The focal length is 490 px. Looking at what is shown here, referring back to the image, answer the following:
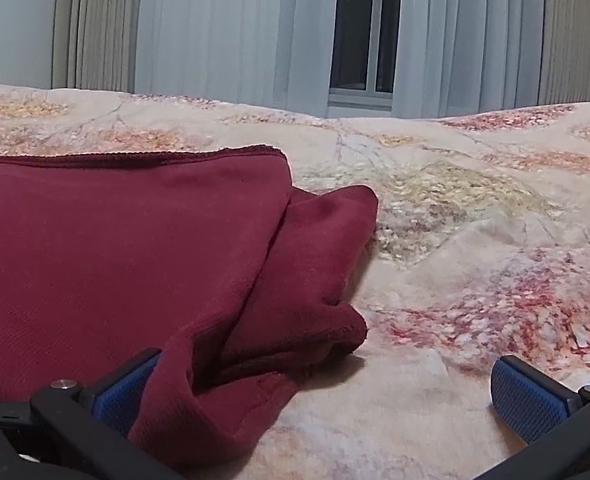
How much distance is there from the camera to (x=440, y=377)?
5.99 inches

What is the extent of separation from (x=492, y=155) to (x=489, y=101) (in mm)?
2332

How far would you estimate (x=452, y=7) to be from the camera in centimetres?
247.2

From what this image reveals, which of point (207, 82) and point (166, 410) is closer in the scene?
point (166, 410)

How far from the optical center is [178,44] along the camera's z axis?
262.9 cm

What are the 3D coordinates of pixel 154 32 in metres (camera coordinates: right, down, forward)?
(-0.827, -1.195, 2.614)

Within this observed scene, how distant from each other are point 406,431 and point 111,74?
293.9 cm

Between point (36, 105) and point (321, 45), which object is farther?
point (321, 45)

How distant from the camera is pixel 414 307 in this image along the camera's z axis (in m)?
0.21

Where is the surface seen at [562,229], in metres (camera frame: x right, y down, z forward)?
(0.192, -0.008, 0.320)

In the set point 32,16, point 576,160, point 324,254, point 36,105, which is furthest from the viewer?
point 32,16

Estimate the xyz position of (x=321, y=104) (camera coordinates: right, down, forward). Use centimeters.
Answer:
(14.1, -75.0, 268.5)

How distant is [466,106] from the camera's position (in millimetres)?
2628

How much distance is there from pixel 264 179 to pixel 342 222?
3.16 inches

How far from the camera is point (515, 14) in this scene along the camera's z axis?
7.983 feet

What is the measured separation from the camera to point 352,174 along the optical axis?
40.5 centimetres

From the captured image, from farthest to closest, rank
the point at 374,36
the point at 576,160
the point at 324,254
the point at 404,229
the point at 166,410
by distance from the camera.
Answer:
the point at 374,36, the point at 576,160, the point at 404,229, the point at 324,254, the point at 166,410

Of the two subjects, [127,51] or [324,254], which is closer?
[324,254]

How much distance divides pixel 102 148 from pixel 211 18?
236.4cm

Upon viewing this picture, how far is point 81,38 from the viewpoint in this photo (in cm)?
258.2

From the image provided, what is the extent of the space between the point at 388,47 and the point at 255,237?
11.237 feet

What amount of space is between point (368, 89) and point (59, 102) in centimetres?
293.3

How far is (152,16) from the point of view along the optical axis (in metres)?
2.59
